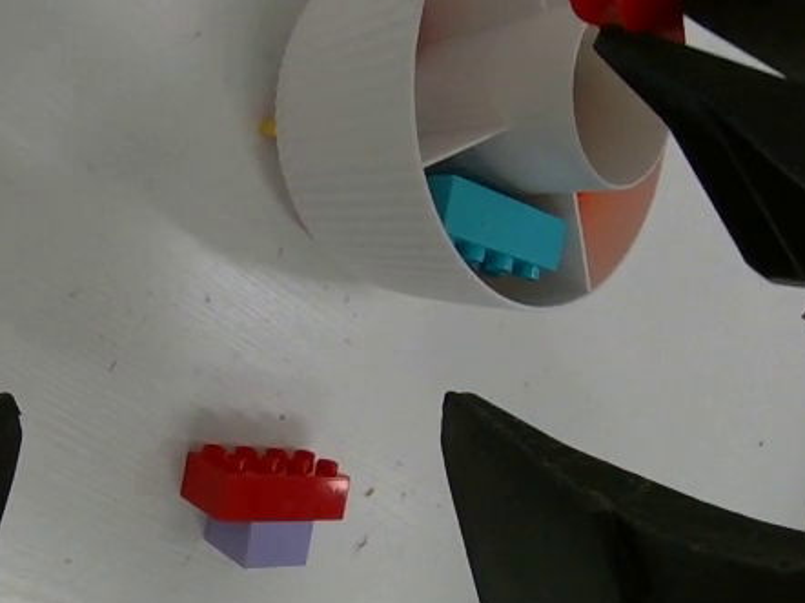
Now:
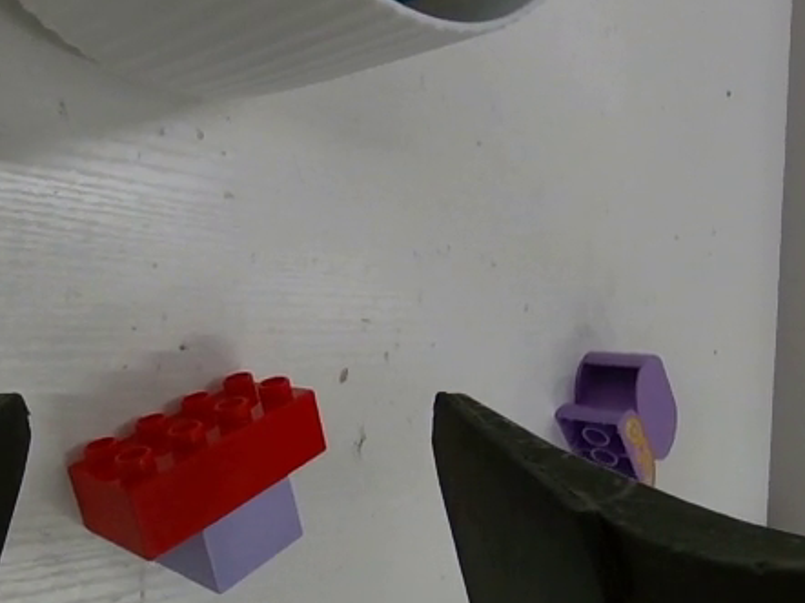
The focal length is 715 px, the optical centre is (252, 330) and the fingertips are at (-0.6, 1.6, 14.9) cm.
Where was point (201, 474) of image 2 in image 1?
[265, 488]
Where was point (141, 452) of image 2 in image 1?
[239, 458]
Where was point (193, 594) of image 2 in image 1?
[222, 570]
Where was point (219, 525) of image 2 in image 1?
[262, 525]
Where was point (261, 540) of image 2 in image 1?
[281, 551]
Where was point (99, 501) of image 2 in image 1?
[200, 475]
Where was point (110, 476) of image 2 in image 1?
[215, 463]
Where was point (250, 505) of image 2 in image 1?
[284, 525]
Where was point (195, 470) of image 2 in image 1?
[262, 484]
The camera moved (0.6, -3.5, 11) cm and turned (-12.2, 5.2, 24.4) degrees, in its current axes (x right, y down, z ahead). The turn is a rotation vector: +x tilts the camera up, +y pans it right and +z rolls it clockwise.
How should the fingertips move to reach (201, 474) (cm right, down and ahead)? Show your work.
Match in image 1: (265, 488)
Lens distortion: small
Corrected for the turn = (265, 488) rotated by (12.2, -5.2, -24.4) degrees = (233, 332)
Parallax in y = 332 - 474 = -142 px
Pixels from centre = 332 - 330 = 2 px
Depth = (focal length × move down - pixels from centre × move ahead) / parallax = (715 × (-3.5) - 2 × 11) / (-142) = (-2502.5 - 22) / (-142) = -2524.5 / (-142) = 17.8 cm
Right of the camera = (x - centre x) × depth / focal length = (201 - 252) × 17.8 / 715 = -1.3 cm
Down from the camera = (y - centre y) × depth / focal length = (474 - 330) × 17.8 / 715 = 3.6 cm
From the fingertips = (right, down, depth) - fingertips = (-1.3, 3.6, 17.8) - (-0.6, 1.6, 14.9) = (-0.7, 2.0, 2.9) cm
Between the fingers? no
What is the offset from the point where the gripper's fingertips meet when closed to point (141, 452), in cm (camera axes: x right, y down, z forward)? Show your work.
Match in image 1: (239, 458)
Lens distortion: small
Corrected for the turn = (239, 458) rotated by (12.2, -5.2, -24.4) degrees = (198, 317)
Parallax in y = 317 - 452 = -135 px
Pixels from centre = 317 - 330 = -13 px
Depth = (focal length × move down - pixels from centre × move ahead) / parallax = (715 × (-3.5) - (-13) × 11) / (-135) = (-2502.5 - (-143)) / (-135) = -2359.5 / (-135) = 17.5 cm
Right of the camera = (x - centre x) × depth / focal length = (141 - 252) × 17.5 / 715 = -2.7 cm
Down from the camera = (y - centre y) × depth / focal length = (452 - 330) × 17.5 / 715 = 3.0 cm
From the fingertips = (right, down, depth) - fingertips = (-2.7, 3.0, 17.5) - (-0.6, 1.6, 14.9) = (-2.1, 1.4, 2.6) cm
Between the fingers? no
